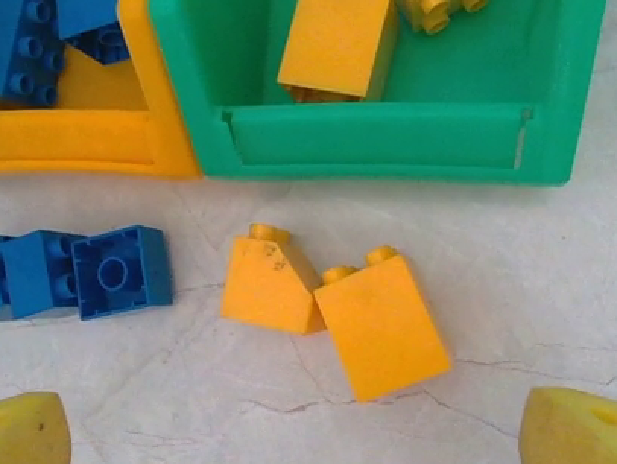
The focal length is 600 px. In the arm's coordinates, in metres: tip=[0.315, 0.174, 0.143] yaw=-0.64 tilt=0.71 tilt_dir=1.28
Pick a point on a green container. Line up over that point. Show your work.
Green container: at (382, 142)
Where the gripper would land: (380, 369)
Gap right in the picture ≈ 0.004 m
Gap up in the picture ≈ 0.069 m
Picture right, in the arm's axes = (cos(yaw), sin(yaw)) = (cos(-0.64), sin(-0.64)) = (0.802, -0.597)
Picture up, in the arm's axes = (-sin(yaw), cos(yaw)) = (0.597, 0.802)
Move = gap right × picture right + gap up × picture up = 0.004 × (0.802, -0.597) + 0.069 × (0.597, 0.802) = (0.044, 0.053) m
Goal = tip + move = (0.315, 0.174) + (0.044, 0.053) = (0.359, 0.227) m
Length of the move = √(0.044² + 0.053²) = 0.069 m
Lined up to begin with (within 0.02 m)? 0.069 ≥ 0.02, so no
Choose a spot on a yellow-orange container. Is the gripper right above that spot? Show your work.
Yellow-orange container: at (47, 142)
Where the gripper would land: (380, 369)
Gap right in the picture ≈ -0.119 m
Gap up in the picture ≈ 0.081 m
Picture right, in the arm's axes = (cos(yaw), sin(yaw)) = (cos(-0.64), sin(-0.64)) = (0.802, -0.597)
Picture up, in the arm's axes = (-sin(yaw), cos(yaw)) = (0.597, 0.802)
Move = gap right × picture right + gap up × picture up = -0.119 × (0.802, -0.597) + 0.081 × (0.597, 0.802) = (-0.047, 0.136) m
Goal = tip + move = (0.315, 0.174) + (-0.047, 0.136) = (0.268, 0.310) m
Length of the move = √((-0.047)² + 0.136²) = 0.144 m
Lined up (within 0.02 m)? 0.144 ≥ 0.02, so no
